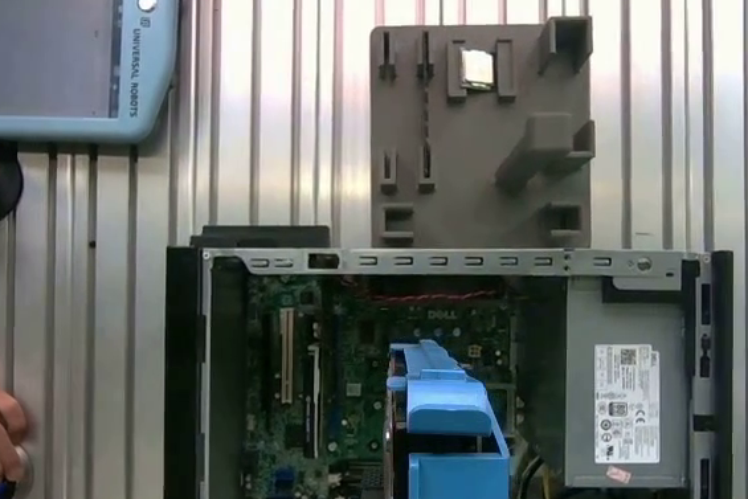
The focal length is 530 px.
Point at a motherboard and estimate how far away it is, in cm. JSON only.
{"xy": [376, 364], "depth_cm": 48.5}
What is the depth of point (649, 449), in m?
0.34
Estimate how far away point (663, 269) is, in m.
0.33
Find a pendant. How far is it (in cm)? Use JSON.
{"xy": [70, 45], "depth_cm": 48.2}
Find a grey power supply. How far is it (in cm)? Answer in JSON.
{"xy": [625, 389], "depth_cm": 34.3}
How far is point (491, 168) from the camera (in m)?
0.50
